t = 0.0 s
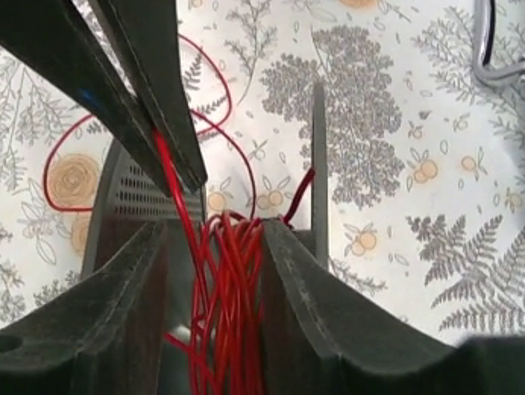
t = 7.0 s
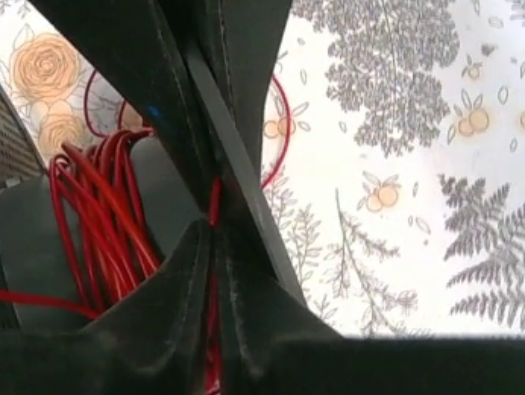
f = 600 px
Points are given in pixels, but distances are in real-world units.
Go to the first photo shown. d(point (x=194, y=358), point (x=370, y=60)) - 27.2 centimetres
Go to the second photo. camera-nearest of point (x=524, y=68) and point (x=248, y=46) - point (x=248, y=46)
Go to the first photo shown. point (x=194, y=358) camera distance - 19.3 centimetres
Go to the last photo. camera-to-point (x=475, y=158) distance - 30.2 centimetres
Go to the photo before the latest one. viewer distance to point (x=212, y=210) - 37.5 centimetres
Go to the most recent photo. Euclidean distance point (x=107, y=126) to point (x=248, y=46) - 21.6 centimetres
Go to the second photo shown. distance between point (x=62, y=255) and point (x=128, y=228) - 2.3 centimetres
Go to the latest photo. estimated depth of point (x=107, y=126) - 30.9 centimetres
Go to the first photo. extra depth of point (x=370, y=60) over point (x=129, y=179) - 21.7 centimetres
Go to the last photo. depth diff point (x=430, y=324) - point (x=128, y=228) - 13.8 centimetres
